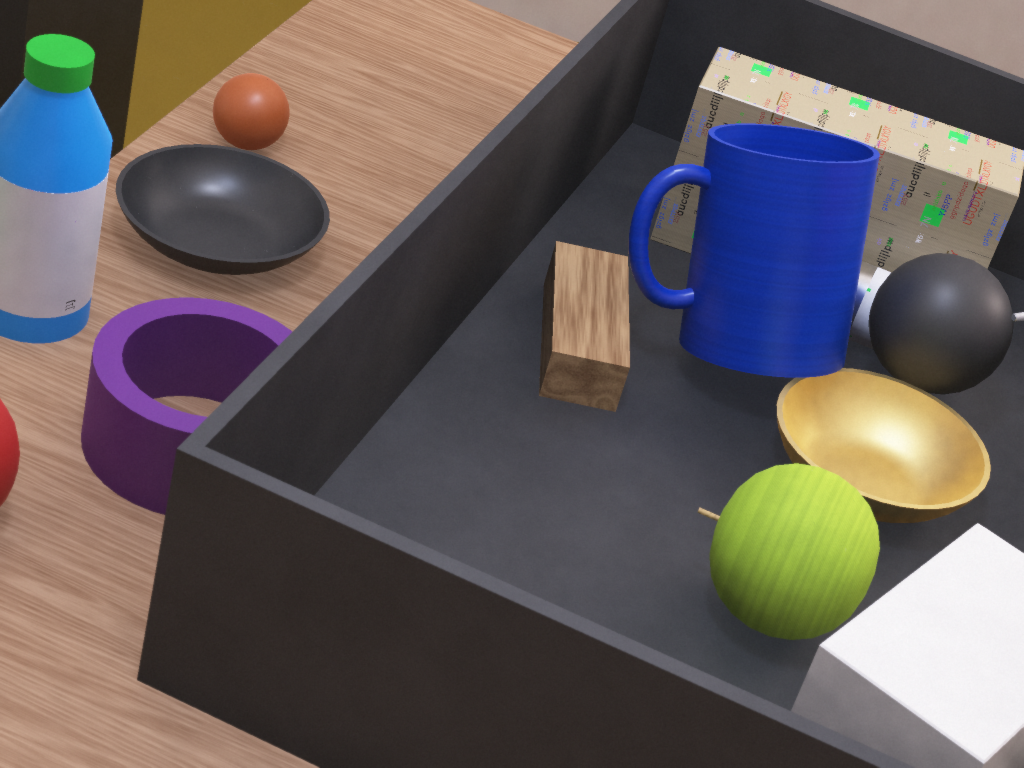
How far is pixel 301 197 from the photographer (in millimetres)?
1106

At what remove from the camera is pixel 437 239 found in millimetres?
959

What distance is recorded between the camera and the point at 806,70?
4.056ft

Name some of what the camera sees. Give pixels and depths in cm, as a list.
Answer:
- bowl [221,208]: 110.9 cm

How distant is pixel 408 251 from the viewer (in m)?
0.919

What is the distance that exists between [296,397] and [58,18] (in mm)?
1515

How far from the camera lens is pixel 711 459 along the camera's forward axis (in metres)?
1.030

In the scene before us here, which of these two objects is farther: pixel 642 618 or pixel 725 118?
pixel 725 118

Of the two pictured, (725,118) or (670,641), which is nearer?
(670,641)

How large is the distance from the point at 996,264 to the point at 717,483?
0.328m

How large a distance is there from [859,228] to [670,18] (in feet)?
0.899

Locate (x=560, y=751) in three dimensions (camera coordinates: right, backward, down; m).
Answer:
(0.018, -0.759, 0.135)

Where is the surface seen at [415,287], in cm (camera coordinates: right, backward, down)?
(-4.5, -95.7, -4.5)

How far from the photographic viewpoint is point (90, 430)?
3.003 ft

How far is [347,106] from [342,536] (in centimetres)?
53.8

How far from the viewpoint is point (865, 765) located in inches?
27.93

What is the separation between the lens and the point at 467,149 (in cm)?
122.8

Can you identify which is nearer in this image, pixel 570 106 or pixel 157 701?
pixel 157 701
